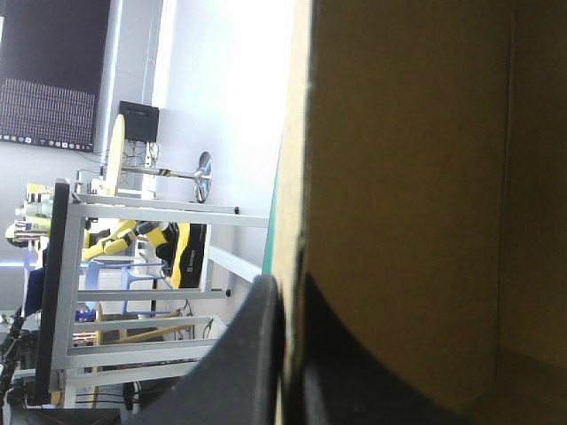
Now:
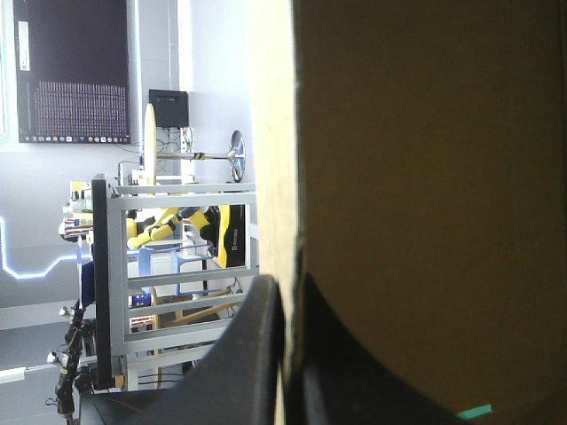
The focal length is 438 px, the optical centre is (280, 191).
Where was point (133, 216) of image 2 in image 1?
[88, 227]
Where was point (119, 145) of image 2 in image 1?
[81, 152]
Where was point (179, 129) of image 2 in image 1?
[146, 143]
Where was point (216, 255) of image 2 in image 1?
[169, 275]
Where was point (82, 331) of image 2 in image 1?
[20, 341]
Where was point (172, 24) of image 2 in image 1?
[152, 40]
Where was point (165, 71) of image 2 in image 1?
[139, 85]
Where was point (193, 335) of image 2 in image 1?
[138, 355]
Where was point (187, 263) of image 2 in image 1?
[137, 282]
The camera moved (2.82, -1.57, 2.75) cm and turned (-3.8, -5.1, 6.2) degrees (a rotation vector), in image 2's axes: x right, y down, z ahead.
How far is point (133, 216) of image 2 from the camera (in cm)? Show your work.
Match in image 1: (88, 227)
Lens distortion: small
Corrected for the turn = (88, 227) rotated by (3.8, 5.1, -6.2) degrees = (137, 215)
Parallax in x = 137 − 133 = 4 px, too small to triangulate
Depth by eye ≈ 366.2 cm
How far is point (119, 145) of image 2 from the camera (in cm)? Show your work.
Match in image 1: (81, 152)
Lens distortion: small
Corrected for the turn = (81, 152) rotated by (3.8, 5.1, -6.2) degrees = (121, 144)
Parallax in x = 121 − 119 = 2 px, too small to triangulate
Depth by eye ≈ 661.2 cm
